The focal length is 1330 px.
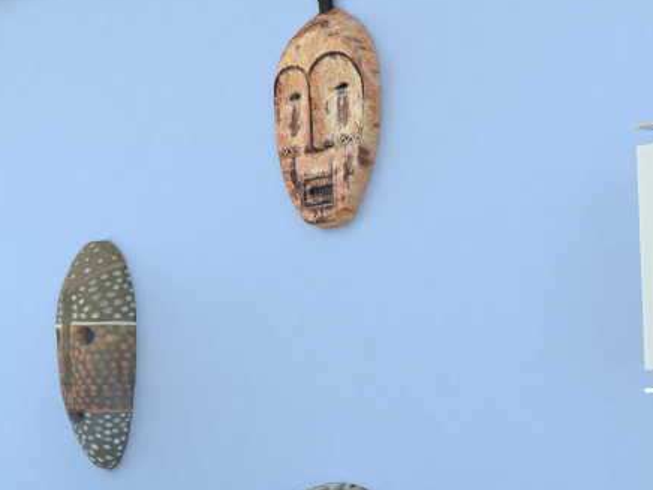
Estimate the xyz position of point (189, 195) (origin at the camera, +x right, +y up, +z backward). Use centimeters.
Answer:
(-30, 11, -290)

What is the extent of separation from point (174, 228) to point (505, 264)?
0.92m

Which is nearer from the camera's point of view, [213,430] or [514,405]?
[514,405]

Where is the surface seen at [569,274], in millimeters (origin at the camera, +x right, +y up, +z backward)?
(397, -50, -2177)

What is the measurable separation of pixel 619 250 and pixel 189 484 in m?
1.19

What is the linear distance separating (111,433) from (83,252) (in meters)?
0.43

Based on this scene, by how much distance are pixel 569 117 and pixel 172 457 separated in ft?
4.05

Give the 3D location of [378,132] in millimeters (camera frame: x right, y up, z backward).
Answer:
(96, 207, -2494)

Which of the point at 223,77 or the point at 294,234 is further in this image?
the point at 223,77

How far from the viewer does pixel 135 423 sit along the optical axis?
9.91 ft

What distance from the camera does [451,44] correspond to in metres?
2.38

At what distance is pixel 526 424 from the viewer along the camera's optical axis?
2225 millimetres

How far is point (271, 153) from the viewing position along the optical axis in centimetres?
271

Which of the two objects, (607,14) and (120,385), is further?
(120,385)

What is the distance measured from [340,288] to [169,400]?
1.94 ft

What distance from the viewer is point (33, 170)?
3356 mm

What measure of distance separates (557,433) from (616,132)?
0.50 meters

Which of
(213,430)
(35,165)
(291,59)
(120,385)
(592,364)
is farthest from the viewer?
(35,165)

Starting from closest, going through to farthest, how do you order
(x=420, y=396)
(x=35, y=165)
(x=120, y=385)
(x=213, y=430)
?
(x=420, y=396), (x=213, y=430), (x=120, y=385), (x=35, y=165)

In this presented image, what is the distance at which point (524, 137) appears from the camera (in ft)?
7.39

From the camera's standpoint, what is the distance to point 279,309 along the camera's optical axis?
268 cm

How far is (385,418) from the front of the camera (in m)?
2.46

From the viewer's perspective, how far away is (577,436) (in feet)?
7.06
